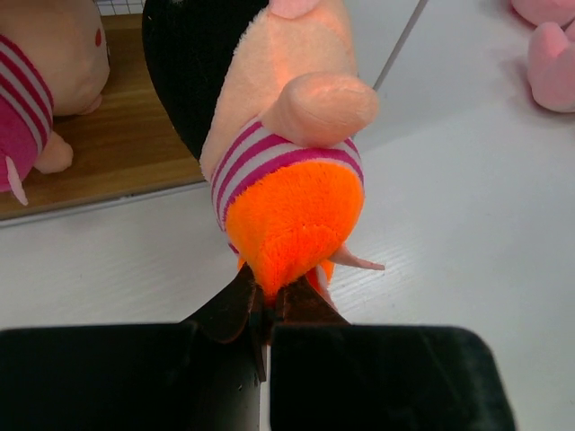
The nearer to the camera, of the spot at (326, 51) and the spot at (330, 131), is the spot at (330, 131).
The actual distance between the spot at (391, 133) and the spot at (305, 50) is close to 9.5 inches.
In this image, the depth of the spot at (305, 50) is roughly 5.0 inches.
Of the two, the spot at (391, 133) and the spot at (97, 263), the one nearest the camera is the spot at (97, 263).
In camera coordinates, the spot at (432, 160) has a depth of 13.4 inches.
From the viewpoint of this photo, the spot at (56, 213) is 10.2 inches away.
